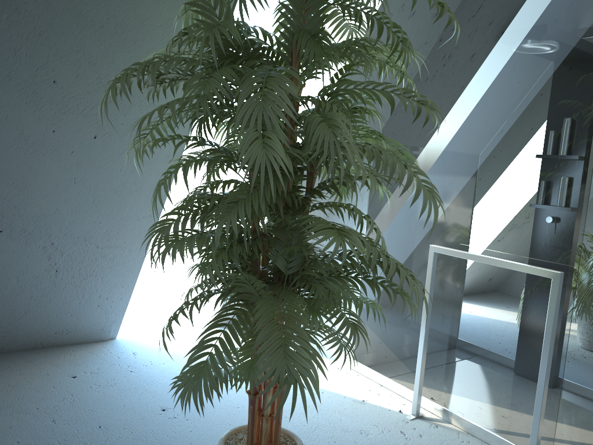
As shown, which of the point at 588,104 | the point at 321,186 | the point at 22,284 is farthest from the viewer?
the point at 22,284

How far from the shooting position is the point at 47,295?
273 centimetres

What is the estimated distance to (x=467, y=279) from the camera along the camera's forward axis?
7.99 ft

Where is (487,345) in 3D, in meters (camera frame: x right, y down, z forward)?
(0.87, 0.56, 2.34)

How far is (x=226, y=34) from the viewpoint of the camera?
4.01 feet

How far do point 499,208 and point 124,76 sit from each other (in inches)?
66.7

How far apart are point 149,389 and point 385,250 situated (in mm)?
1685

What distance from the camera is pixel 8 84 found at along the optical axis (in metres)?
1.86

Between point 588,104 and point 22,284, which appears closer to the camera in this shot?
point 588,104

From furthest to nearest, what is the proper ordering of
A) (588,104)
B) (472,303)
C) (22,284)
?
1. (22,284)
2. (472,303)
3. (588,104)

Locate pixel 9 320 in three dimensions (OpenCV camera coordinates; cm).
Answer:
(-153, 52, 274)

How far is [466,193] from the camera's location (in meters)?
2.44

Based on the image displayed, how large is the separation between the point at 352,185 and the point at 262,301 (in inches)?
16.3

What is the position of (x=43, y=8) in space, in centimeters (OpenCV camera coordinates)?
(-85, -72, 173)

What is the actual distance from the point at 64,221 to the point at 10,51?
0.87m

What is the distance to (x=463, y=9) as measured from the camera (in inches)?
96.9

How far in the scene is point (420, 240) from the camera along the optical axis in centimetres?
267

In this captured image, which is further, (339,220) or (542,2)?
(339,220)

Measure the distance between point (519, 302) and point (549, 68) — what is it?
3.25 ft

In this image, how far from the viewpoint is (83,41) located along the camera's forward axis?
186 cm

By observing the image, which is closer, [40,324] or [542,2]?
[542,2]

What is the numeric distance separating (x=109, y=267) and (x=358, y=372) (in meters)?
1.54

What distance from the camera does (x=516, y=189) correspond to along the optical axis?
7.34 feet
